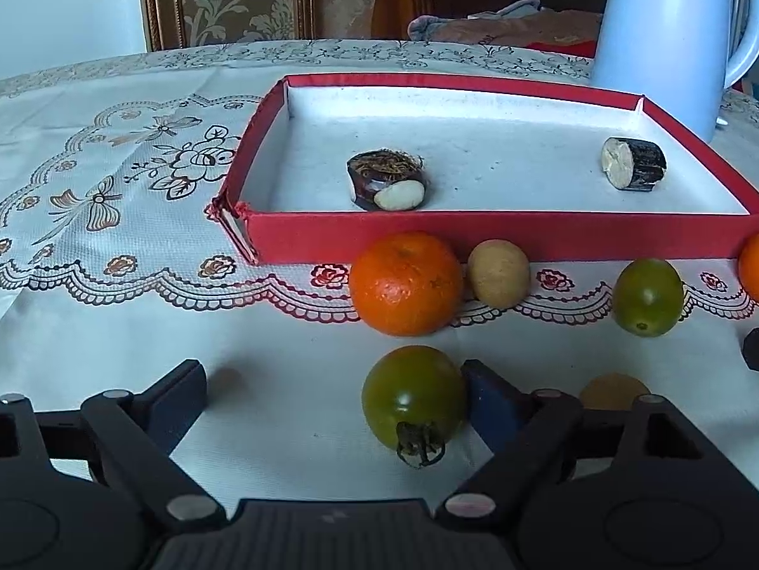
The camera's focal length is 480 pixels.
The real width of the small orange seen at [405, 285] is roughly 4.3 cm.
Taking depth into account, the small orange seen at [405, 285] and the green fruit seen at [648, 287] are 10.4 cm apart.
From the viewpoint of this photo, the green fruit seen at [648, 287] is 16.5 cm away.
